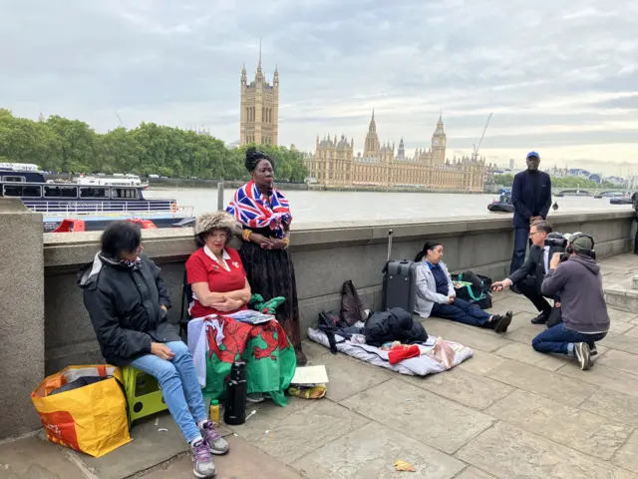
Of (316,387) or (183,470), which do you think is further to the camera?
(316,387)

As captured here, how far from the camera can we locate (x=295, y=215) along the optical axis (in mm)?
40500

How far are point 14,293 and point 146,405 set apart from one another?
109cm

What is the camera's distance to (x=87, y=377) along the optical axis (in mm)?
3385

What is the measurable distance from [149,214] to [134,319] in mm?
24285

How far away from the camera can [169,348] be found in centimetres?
334

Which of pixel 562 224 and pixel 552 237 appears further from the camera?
pixel 562 224

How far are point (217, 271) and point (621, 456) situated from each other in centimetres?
303

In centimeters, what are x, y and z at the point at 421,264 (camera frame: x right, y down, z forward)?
(124, 31, 626)

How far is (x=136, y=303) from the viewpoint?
3297mm

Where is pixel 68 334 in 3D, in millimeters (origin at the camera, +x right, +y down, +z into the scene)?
(-1835, 697, 3771)

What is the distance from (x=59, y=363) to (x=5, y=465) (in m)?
0.89

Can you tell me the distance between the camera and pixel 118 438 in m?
3.19

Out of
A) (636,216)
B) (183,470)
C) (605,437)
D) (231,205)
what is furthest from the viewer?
(636,216)

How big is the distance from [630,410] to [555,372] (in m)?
0.79

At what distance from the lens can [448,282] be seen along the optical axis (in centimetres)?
657

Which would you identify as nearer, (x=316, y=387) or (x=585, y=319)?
(x=316, y=387)

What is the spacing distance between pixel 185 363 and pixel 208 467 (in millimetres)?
708

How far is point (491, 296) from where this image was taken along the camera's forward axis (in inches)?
309

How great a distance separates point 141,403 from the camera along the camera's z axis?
3420 mm

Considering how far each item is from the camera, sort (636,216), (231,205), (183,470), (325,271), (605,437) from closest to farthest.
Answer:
(183,470), (605,437), (231,205), (325,271), (636,216)

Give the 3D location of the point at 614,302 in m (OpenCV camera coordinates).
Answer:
(4.37, 0.94, 7.62)

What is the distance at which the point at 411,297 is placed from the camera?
6.20m
